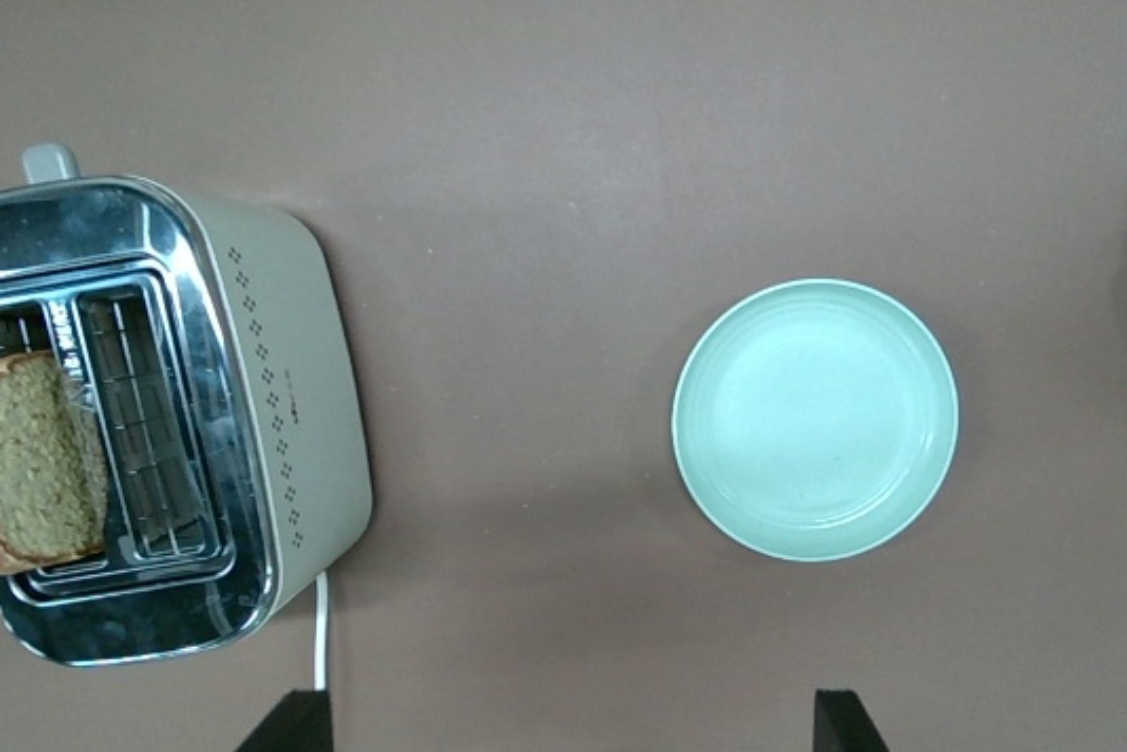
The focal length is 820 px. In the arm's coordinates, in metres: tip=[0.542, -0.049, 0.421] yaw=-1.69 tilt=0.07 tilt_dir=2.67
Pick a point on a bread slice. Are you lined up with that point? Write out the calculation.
Bread slice: pixel (26, 478)
Going straight down, the gripper lands at: (627, 392)
Offset right in the image ~ -0.289 m
Offset up in the image ~ -0.006 m
Image right, in the arm's axes = (cos(yaw), sin(yaw)) = (cos(-1.69), sin(-1.69)) = (-0.119, -0.993)
Image up, in the arm's axes = (-sin(yaw), cos(yaw)) = (0.993, -0.119)
Move = offset right * image right + offset up * image up = -0.289 * (-0.119, -0.993) + (-0.006) * (0.993, -0.119) = (0.028, 0.288) m
New position = tip + move = (0.542, -0.049) + (0.028, 0.288) = (0.570, 0.239) m
Distance to move = sqrt(0.028**2 + 0.288**2) = 0.289 m
Lined up (within 0.02 m)? 0.289 >= 0.02, so no
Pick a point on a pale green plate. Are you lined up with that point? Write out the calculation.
Pale green plate: pixel (815, 410)
Going straight down, the gripper lands at: (627, 392)
Offset right in the image ~ 0.135 m
Offset up in the image ~ -0.014 m
Image right, in the arm's axes = (cos(yaw), sin(yaw)) = (cos(-1.69), sin(-1.69)) = (-0.119, -0.993)
Image up, in the arm's axes = (-sin(yaw), cos(yaw)) = (0.993, -0.119)
Move = offset right * image right + offset up * image up = 0.135 * (-0.119, -0.993) + (-0.014) * (0.993, -0.119) = (-0.030, -0.132) m
New position = tip + move = (0.542, -0.049) + (-0.030, -0.132) = (0.512, -0.181) m
Distance to move = sqrt((-0.030)**2 + (-0.132)**2) = 0.135 m
Lined up (within 0.02 m)? 0.135 >= 0.02, so no
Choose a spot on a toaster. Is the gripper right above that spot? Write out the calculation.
Toaster: pixel (186, 313)
Going straight down, the gripper lands at: (627, 392)
Offset right in the image ~ -0.214 m
Offset up in the image ~ 0.071 m
Image right, in the arm's axes = (cos(yaw), sin(yaw)) = (cos(-1.69), sin(-1.69)) = (-0.119, -0.993)
Image up, in the arm's axes = (-sin(yaw), cos(yaw)) = (0.993, -0.119)
Move = offset right * image right + offset up * image up = -0.214 * (-0.119, -0.993) + 0.071 * (0.993, -0.119) = (0.096, 0.204) m
New position = tip + move = (0.542, -0.049) + (0.096, 0.204) = (0.638, 0.155) m
Distance to move = sqrt(0.096**2 + 0.204**2) = 0.225 m
Lined up (within 0.02 m)? 0.225 >= 0.02, so no
